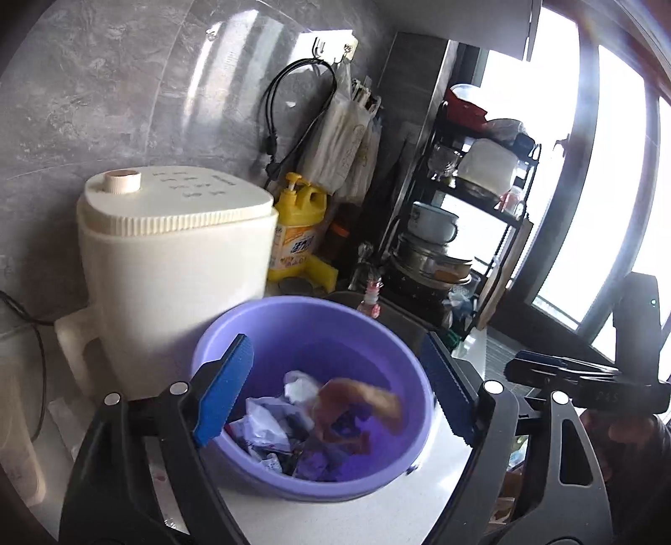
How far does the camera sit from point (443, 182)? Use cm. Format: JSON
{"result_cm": 60}
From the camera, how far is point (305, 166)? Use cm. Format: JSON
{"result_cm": 51}
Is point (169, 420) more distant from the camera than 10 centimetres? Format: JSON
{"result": false}
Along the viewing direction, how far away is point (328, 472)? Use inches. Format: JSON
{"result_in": 7}
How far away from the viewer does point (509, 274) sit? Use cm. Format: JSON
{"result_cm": 51}
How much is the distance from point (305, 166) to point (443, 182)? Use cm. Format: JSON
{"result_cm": 35}
